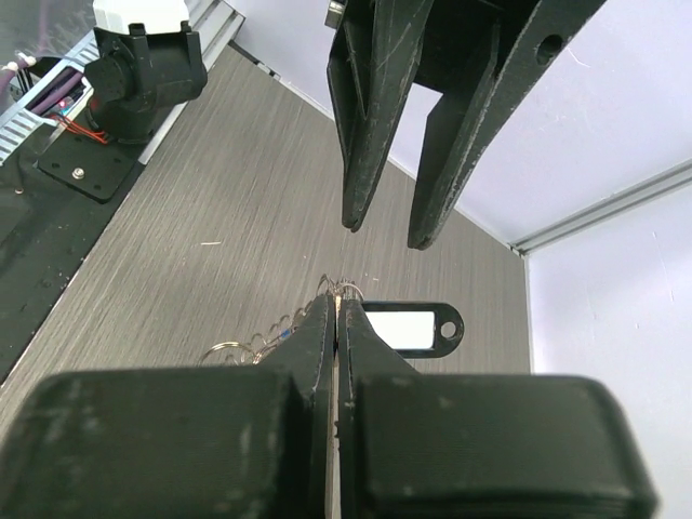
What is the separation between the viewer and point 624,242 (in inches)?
30.46

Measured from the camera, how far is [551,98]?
2.216 feet

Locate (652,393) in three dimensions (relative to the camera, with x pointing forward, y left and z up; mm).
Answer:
(624, -454, -200)

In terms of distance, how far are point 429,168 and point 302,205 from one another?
0.437m

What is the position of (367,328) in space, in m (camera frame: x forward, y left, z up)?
(0.110, -0.005, -0.018)

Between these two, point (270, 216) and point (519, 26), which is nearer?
point (519, 26)

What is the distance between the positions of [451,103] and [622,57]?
24.25 inches

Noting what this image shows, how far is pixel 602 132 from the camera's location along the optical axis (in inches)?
27.77

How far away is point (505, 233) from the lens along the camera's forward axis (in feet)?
3.103

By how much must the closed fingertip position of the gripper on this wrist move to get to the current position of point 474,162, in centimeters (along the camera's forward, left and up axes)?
(0.3, -4.8, 5.3)

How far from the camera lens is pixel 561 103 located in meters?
0.677

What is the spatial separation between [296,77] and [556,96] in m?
0.429

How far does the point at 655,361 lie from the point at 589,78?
0.444 meters

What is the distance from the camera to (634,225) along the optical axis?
0.773 metres

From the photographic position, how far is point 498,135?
29.45 inches

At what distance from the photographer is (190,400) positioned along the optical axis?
0.108ft

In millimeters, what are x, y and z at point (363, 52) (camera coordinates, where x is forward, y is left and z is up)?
(160, -6, 79)

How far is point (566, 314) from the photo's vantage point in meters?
0.803

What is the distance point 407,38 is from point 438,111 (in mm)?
47

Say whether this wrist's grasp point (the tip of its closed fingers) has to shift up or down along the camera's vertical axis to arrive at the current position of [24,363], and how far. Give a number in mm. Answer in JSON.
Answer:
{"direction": "down", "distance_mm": 69}

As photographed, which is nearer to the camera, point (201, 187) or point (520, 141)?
point (201, 187)

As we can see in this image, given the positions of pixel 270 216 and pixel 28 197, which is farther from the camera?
pixel 270 216

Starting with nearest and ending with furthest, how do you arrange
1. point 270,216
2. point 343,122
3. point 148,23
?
point 343,122
point 148,23
point 270,216

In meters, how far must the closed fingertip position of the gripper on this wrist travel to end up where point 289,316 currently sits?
0.372

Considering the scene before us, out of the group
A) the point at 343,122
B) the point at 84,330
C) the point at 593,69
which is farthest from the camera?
the point at 593,69

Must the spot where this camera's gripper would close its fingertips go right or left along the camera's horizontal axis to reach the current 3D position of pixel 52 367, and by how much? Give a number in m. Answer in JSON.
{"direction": "left", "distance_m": 0.248}

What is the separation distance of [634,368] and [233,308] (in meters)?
0.620
